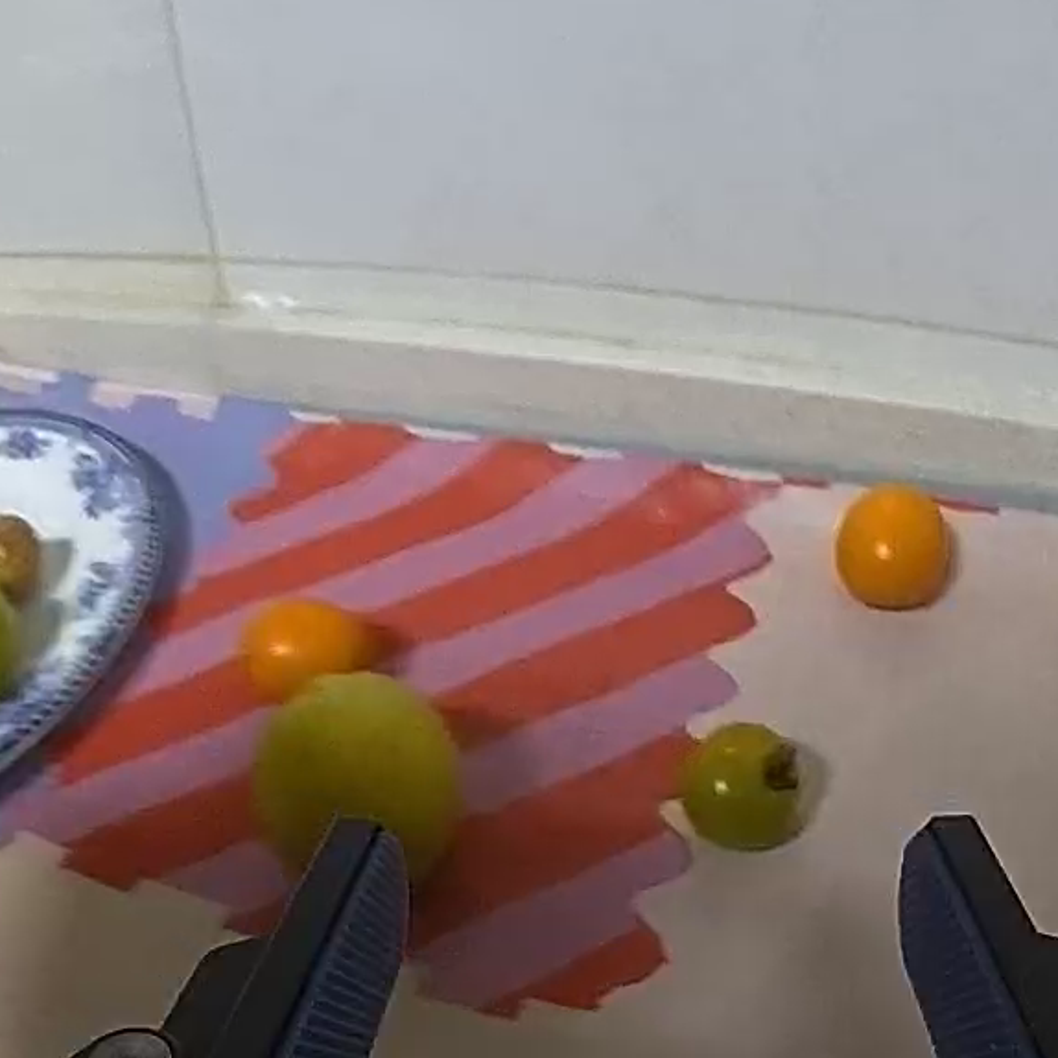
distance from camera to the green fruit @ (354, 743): 23.6 cm.
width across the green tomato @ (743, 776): 2.8 cm.
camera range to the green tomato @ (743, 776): 25.3 cm.
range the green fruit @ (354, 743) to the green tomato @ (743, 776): 8.7 cm.
